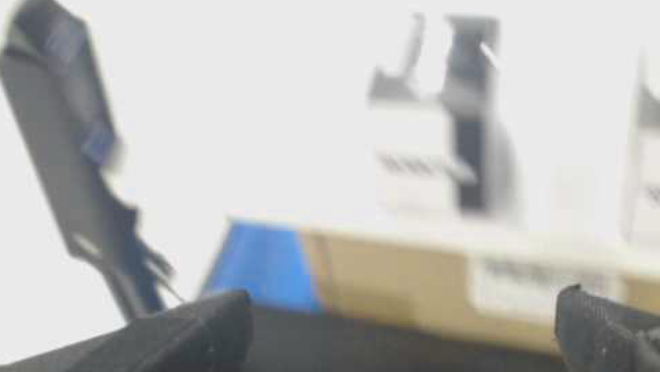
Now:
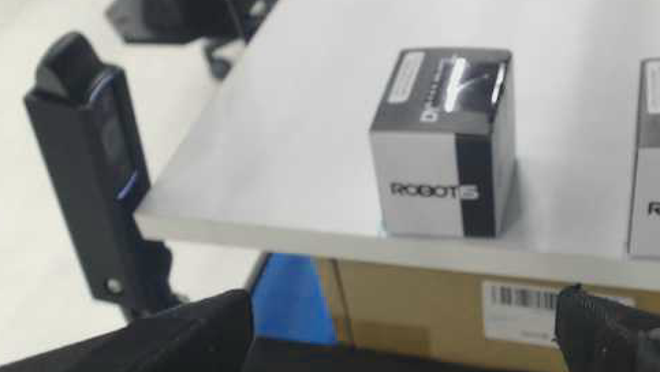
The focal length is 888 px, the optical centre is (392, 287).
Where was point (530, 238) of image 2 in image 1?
[522, 216]
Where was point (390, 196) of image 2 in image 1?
[379, 171]
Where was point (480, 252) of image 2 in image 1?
[472, 229]
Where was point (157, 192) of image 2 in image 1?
[136, 156]
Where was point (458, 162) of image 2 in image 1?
[451, 138]
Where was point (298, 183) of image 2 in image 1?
[283, 151]
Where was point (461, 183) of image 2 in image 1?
[454, 159]
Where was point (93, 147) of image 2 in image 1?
[68, 111]
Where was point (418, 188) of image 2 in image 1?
[409, 164]
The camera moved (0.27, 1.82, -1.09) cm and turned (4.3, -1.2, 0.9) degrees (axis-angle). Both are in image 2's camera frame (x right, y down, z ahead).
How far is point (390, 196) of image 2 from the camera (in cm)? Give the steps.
Match in image 1: (379, 171)
Lens distortion: small
Without the rotation = (379, 171) rotated by (-4.3, 1.2, -0.9) degrees = (396, 238)
Shift in y = 238 - 196 = 42 px
Pixels from centre = 238 - 287 = -49 px
Depth = (focal length × move down - pixels from centre × move ahead) / shift = (888 × 1.82 - (-49) × (-1.09)) / 42 = (1616.16 - 53.41) / 42 = 1562.75 / 42 = 37.2 cm
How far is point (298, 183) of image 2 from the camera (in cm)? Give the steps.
Match in image 1: (283, 151)
Lens distortion: small
Without the rotation = (283, 151) rotated by (-4.3, 1.2, -0.9) degrees = (301, 220)
Shift in y = 220 - 183 = 37 px
Pixels from centre = 220 - 287 = -67 px
Depth = (focal length × move down - pixels from centre × move ahead) / shift = (888 × 1.82 - (-67) × (-1.09)) / 37 = (1616.16 - 73.03) / 37 = 1543.13 / 37 = 41.7 cm
